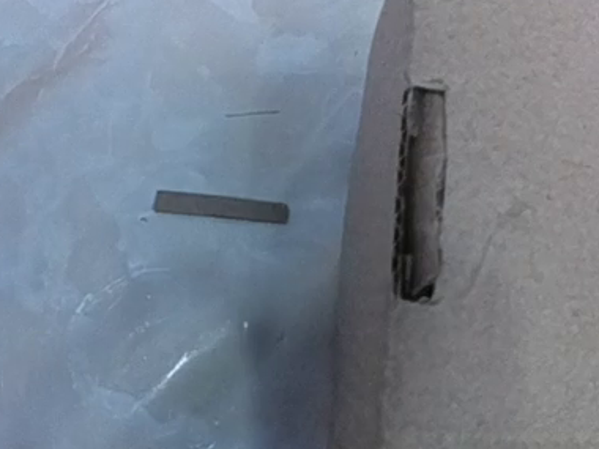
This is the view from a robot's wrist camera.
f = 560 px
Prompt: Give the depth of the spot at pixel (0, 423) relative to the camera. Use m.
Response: The spot at pixel (0, 423) sits about 0.109 m away.

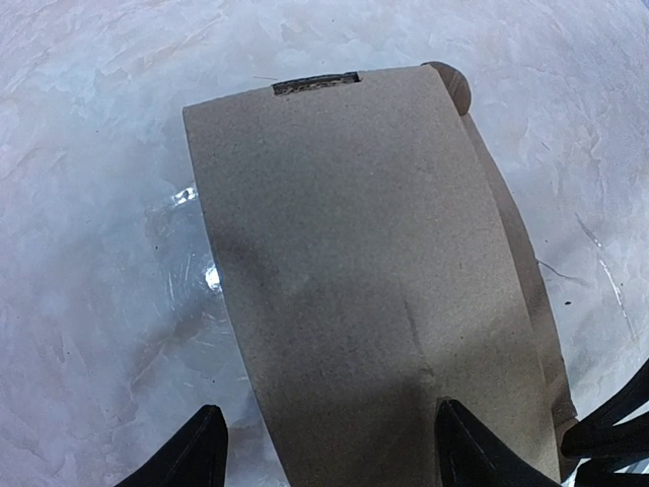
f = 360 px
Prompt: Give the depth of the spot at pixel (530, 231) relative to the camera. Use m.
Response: The spot at pixel (530, 231) sits about 0.170 m away.

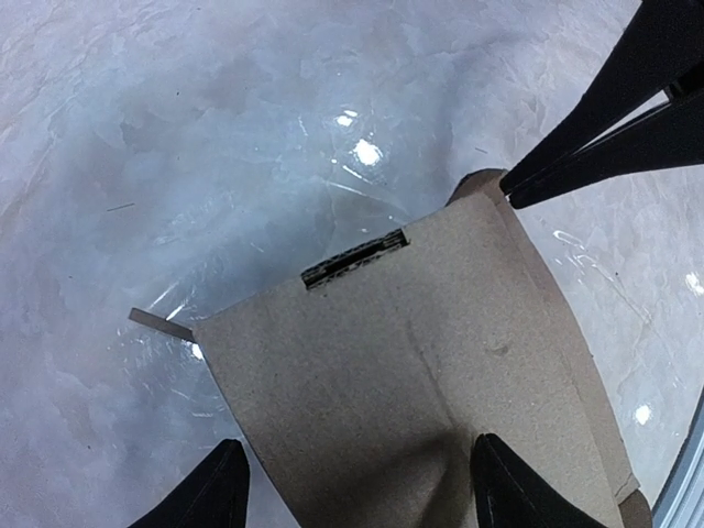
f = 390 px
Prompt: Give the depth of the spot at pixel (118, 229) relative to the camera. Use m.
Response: The spot at pixel (118, 229) sits about 0.138 m away.

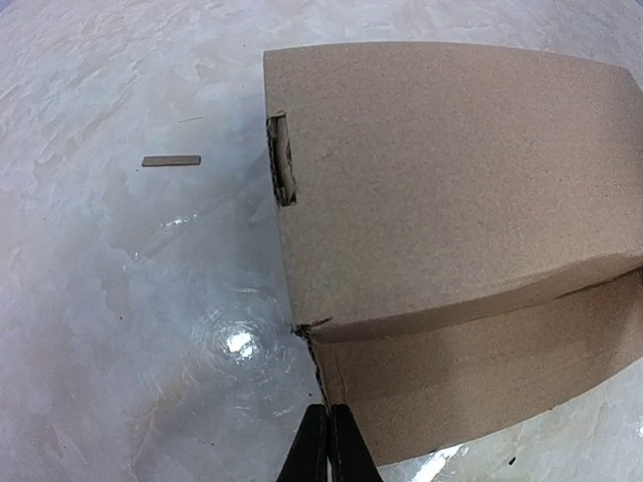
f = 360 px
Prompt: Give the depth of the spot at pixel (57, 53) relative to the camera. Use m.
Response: The spot at pixel (57, 53) sits about 0.185 m away.

